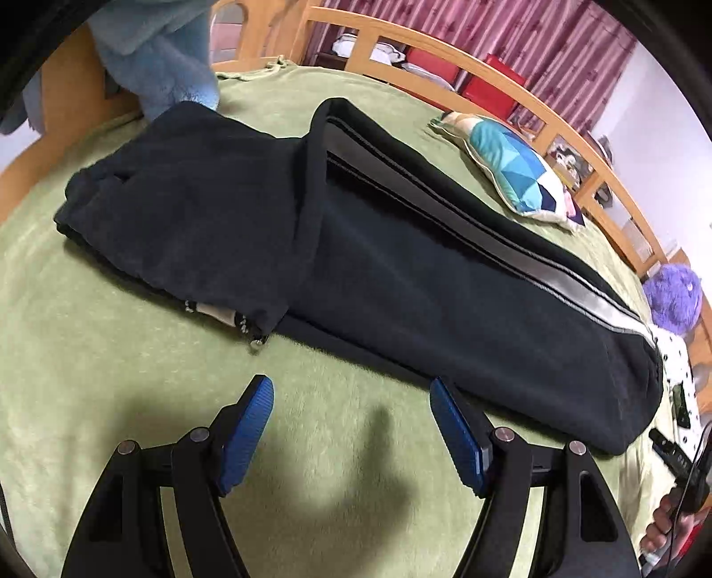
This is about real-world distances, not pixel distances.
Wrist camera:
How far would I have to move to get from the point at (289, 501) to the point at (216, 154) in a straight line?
Roughly 28.1 centimetres in a straight line.

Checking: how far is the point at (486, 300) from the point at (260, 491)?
Best guess: 21.0 centimetres.

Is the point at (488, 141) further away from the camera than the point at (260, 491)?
Yes

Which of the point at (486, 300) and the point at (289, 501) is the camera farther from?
Probably the point at (486, 300).

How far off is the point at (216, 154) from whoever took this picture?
The point at (216, 154) sits about 21.0 centimetres away.

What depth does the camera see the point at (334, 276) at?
It's 16.8 centimetres away.

